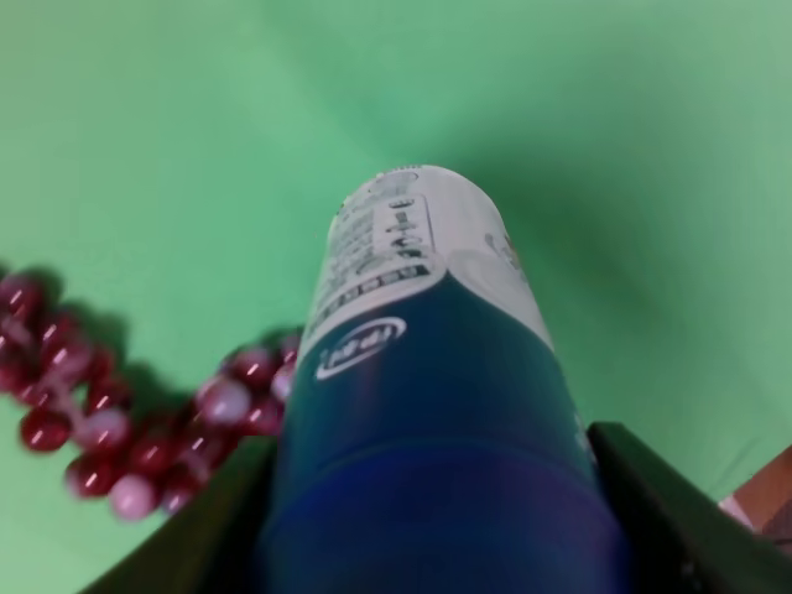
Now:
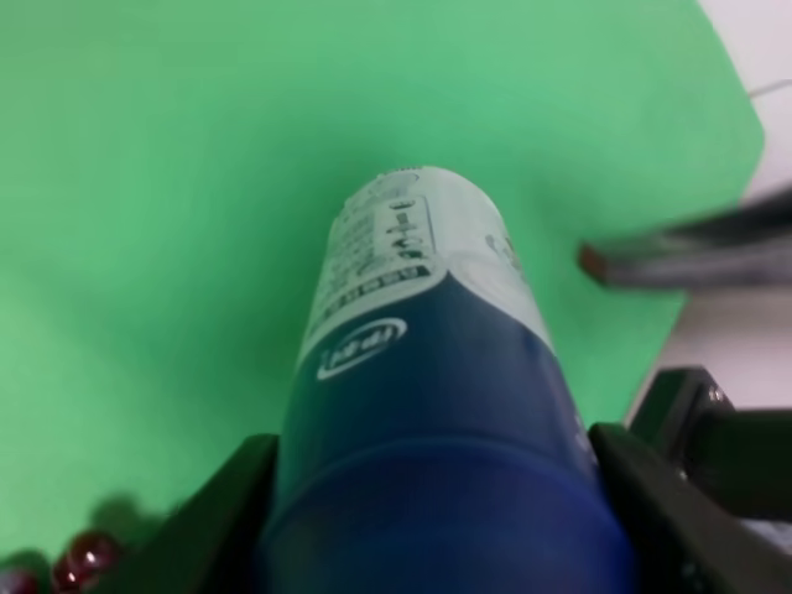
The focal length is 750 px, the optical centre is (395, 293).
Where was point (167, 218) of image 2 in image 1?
[455, 43]
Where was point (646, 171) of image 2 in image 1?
out of view
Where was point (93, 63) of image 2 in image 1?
out of view
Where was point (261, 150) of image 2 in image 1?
out of view
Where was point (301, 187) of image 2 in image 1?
[586, 27]
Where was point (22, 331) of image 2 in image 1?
[323, 128]
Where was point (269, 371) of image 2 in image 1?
[525, 205]
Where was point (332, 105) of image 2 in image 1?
out of view
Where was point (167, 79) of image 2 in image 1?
out of view
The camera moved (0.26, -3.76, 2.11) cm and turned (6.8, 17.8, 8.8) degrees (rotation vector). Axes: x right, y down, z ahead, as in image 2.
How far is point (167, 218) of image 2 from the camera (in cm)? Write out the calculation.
Same point in image 1: (455, 43)
Lens distortion: small
Corrected for the turn = (455, 43) rotated by (-6.8, -17.8, -8.8) degrees = (189, 145)
Parallax in y = 145 - 218 = -73 px
Pixels from centre = 145 - 293 = -148 px
Depth = (focal length * move down - pixels from centre * move ahead) / parallax = (750 * (-3.76) - (-148) * 2.11) / (-73) = (-2820 - (-312.28)) / (-73) = -2507.72 / (-73) = 34.4 cm
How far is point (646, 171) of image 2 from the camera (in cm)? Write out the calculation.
Same point in image 1: out of view, so can't triangulate
Depth ≈ 55.9 cm
